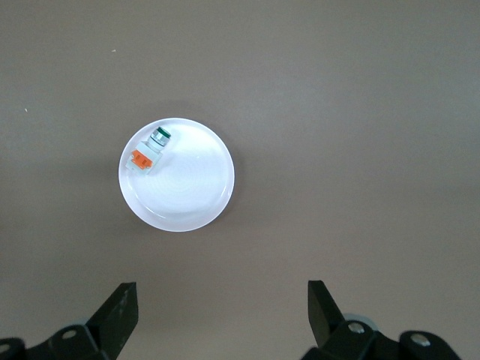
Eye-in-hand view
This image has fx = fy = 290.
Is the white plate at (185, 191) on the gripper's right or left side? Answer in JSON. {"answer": "left"}
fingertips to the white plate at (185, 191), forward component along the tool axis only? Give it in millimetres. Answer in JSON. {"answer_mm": 320}
